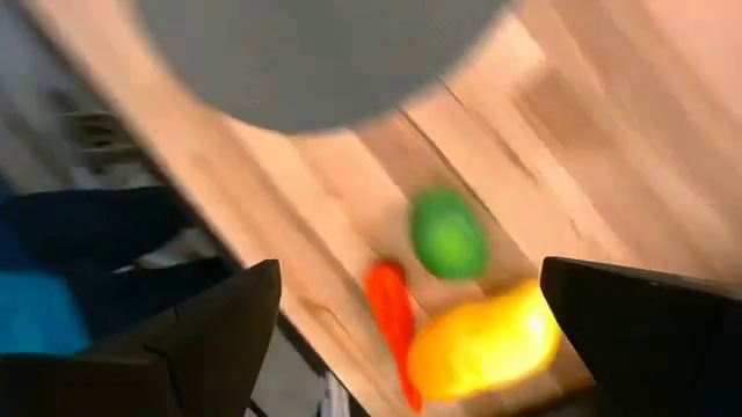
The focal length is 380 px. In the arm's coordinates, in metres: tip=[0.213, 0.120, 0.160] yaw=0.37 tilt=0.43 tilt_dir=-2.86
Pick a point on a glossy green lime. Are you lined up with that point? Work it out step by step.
Glossy green lime: at (446, 232)
Spot straight below the gripper: (499, 163)
Error right in the picture: about -0.026 m
Error up in the picture: about -0.045 m
Picture right, in the arm's axes = (cos(yaw), sin(yaw)) = (cos(0.37), sin(0.37)) = (0.932, 0.362)
Picture up, in the arm's axes = (-sin(yaw), cos(yaw)) = (-0.362, 0.932)
Move = error right * picture right + error up * picture up = -0.026 * (0.932, 0.362) + (-0.045) * (-0.362, 0.932) = (-0.008, -0.051) m
New position = tip + move = (0.213, 0.120) + (-0.008, -0.051) = (0.205, 0.069) m
Distance to move = sqrt((-0.008)^2 + (-0.051)^2) = 0.052 m
Lined up (within 0.02 m)? 0.052 >= 0.02, so no
